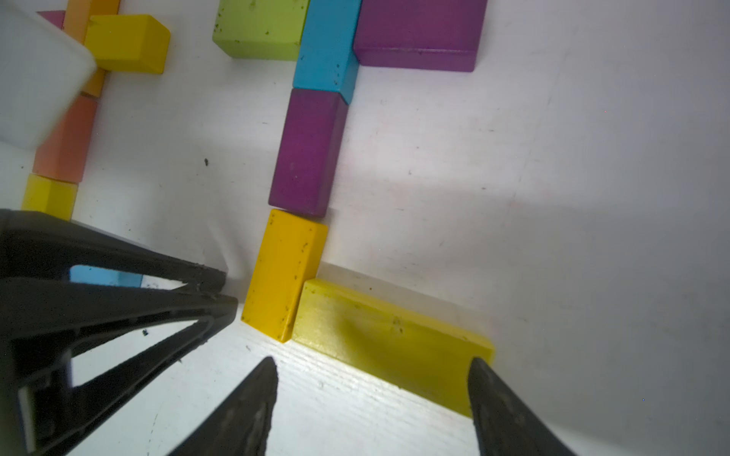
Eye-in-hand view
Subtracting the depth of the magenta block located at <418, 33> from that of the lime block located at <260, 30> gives 2.4 centimeters.
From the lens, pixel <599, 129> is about 10.9 centimeters away.
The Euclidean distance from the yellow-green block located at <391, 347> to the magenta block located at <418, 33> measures 13.5 centimeters.
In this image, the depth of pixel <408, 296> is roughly 12.7 centimeters.
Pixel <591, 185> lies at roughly 10.9 centimeters from the camera.
